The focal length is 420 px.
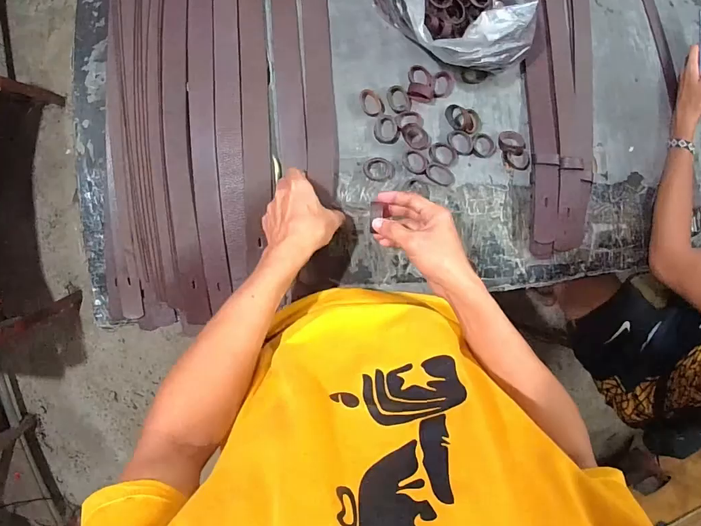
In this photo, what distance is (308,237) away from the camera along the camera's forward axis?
1.370 ft

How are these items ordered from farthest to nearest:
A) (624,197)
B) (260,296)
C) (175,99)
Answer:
(624,197) → (175,99) → (260,296)

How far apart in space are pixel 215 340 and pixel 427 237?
22.6 cm

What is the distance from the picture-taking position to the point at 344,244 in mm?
527

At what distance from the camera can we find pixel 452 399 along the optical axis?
28.8 cm

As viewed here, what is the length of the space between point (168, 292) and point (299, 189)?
0.723ft

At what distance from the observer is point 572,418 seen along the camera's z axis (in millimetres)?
347

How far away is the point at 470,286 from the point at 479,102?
0.262 meters

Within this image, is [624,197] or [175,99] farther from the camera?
[624,197]

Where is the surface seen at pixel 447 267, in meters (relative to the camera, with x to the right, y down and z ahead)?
(0.095, 0.005, 0.406)

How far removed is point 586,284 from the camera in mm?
701

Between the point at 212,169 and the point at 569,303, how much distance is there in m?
0.661

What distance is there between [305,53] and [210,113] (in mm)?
145

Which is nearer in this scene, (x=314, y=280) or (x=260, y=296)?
(x=260, y=296)

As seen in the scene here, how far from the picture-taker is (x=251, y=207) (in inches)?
19.61

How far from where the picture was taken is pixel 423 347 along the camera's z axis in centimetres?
35.4

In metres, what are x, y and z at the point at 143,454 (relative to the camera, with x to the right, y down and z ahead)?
(-0.161, 0.155, 0.278)

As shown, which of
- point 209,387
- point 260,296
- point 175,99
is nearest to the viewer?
point 209,387

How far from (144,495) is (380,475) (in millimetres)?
156

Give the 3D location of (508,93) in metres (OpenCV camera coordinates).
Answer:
(0.219, -0.226, 0.509)

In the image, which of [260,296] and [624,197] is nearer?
[260,296]

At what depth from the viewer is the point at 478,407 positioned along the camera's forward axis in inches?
11.08

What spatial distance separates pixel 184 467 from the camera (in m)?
0.278
